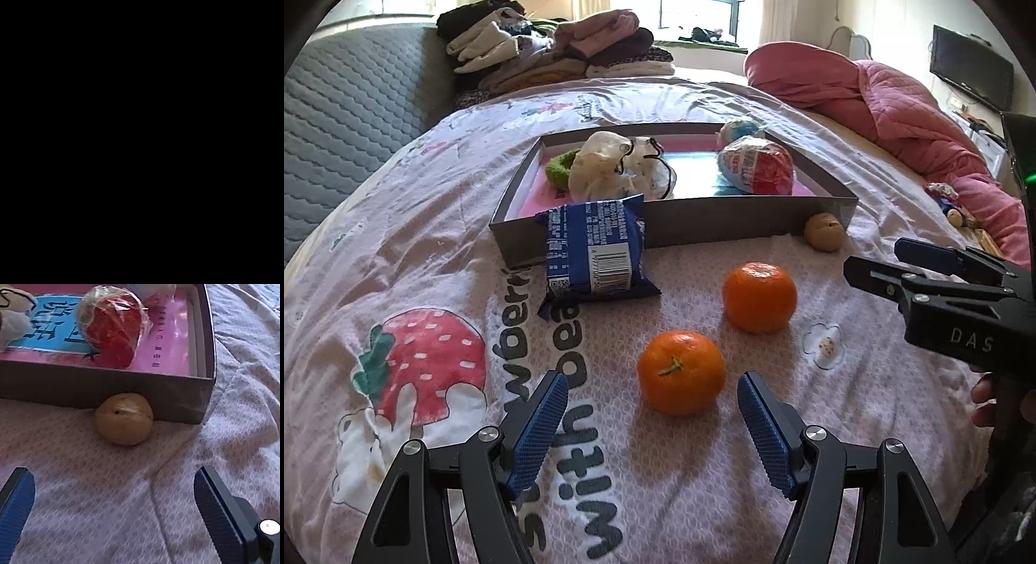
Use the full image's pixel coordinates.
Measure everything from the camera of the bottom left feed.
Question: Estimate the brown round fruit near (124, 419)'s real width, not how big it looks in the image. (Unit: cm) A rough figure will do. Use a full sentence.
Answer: The breadth of the brown round fruit near (124, 419) is about 4 centimeters.

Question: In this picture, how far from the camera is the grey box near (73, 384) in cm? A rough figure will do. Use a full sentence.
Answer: Measured from the camera, the grey box near (73, 384) is 18 centimeters away.

